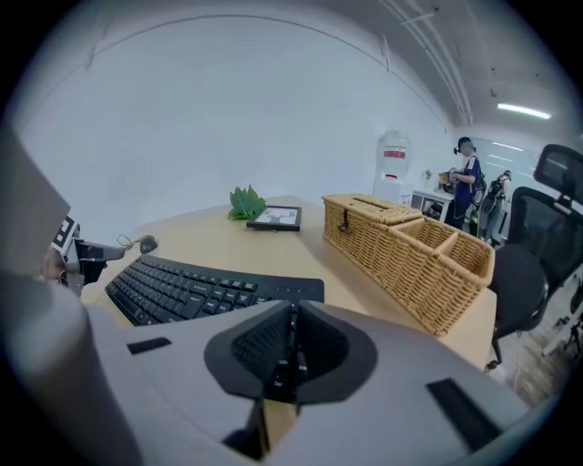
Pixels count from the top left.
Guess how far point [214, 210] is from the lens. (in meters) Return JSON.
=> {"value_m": 0.656}
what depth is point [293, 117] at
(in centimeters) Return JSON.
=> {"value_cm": 70.9}
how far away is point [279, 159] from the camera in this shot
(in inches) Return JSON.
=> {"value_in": 31.1}
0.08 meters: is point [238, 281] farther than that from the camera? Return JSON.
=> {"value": true}
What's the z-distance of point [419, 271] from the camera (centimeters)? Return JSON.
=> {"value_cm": 11.9}
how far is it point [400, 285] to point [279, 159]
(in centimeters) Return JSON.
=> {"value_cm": 86.4}
